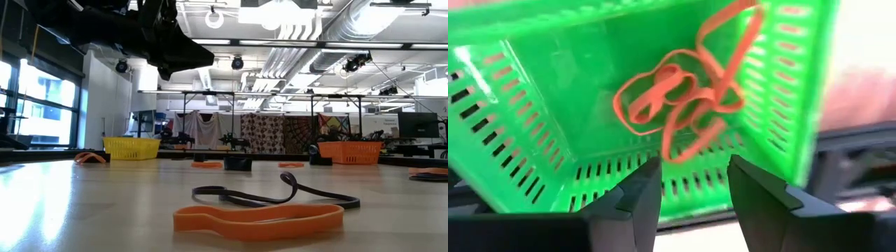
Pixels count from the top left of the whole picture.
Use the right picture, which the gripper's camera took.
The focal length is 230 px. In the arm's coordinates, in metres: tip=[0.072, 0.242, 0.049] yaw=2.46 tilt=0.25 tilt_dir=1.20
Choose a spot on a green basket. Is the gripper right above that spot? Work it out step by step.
Green basket: pixel (553, 126)
Spot straight below the gripper: (687, 114)
Gap right in the image ≈ -0.084 m
Gap up in the image ≈ -0.003 m
Image right, in the arm's axes = (cos(yaw), sin(yaw)) = (cos(2.46), sin(2.46)) = (-0.777, 0.630)
Image up, in the arm's axes = (-sin(yaw), cos(yaw)) = (-0.630, -0.777)
Move = gap right · image right + gap up · image up = -0.084 · (-0.777, 0.630) + (-0.003) · (-0.630, -0.777) = (0.067, -0.051) m
Target = tip + move = (0.072, 0.242) + (0.067, -0.051) = (0.139, 0.191) m
Distance to move = √(0.067² + (-0.051)²) = 0.084 m
Lined up (within 0.02 m)? 0.084 ≥ 0.02, so no
